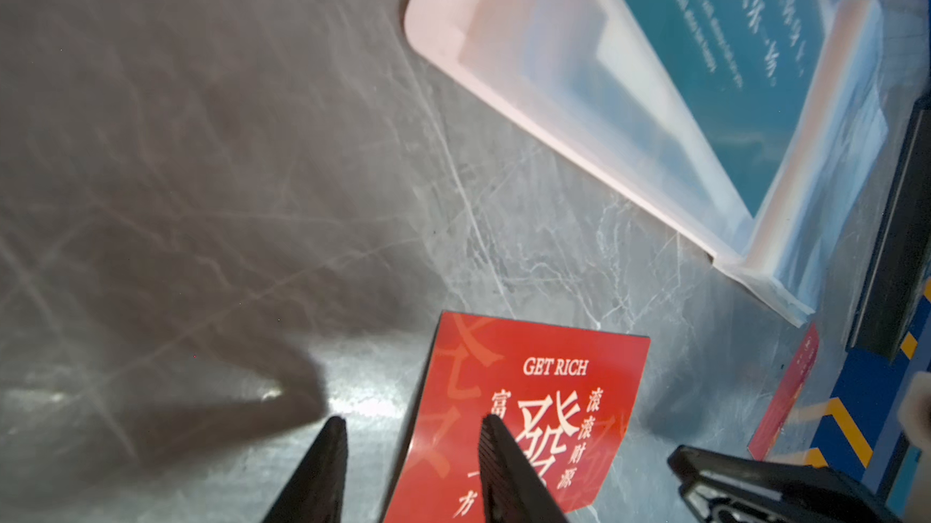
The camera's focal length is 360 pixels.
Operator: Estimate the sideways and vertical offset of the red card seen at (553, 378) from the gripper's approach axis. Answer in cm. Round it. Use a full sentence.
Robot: The gripper should go 6 centimetres to the right and 3 centimetres down.
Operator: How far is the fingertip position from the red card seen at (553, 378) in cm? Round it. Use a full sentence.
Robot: From the fingertips, the distance to the red card seen at (553, 378) comes to 8 centimetres.
